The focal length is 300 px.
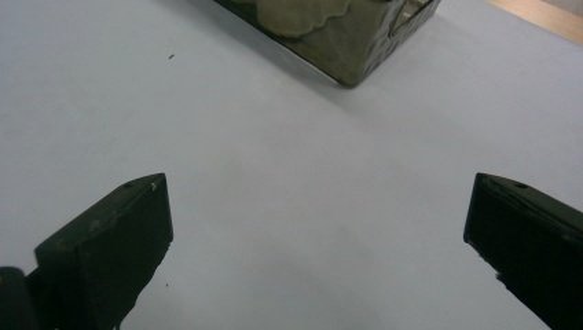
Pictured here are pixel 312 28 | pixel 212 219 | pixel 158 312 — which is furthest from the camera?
pixel 312 28

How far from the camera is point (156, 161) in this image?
0.647ft

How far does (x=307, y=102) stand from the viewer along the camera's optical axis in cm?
22.9

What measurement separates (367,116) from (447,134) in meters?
0.061

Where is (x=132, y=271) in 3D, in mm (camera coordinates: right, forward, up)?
(-37, 70, -25)

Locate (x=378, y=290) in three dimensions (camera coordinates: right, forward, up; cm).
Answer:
(5.0, 16.9, -7.1)

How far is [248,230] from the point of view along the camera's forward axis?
0.180m

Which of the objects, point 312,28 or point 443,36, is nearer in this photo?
point 312,28

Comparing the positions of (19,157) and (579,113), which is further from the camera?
(579,113)

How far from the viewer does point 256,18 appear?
25.3 cm

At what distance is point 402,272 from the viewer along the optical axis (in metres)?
0.174

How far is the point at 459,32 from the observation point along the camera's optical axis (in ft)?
0.930

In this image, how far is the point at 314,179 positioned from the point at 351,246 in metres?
0.049

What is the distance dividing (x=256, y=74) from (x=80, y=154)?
13.6 centimetres

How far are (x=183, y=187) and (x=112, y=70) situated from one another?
122 millimetres

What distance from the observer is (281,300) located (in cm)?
16.3

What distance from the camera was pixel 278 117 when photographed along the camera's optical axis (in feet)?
0.722

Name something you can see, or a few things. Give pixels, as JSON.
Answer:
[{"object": "dark wire-mesh basket", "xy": [358, 47]}]
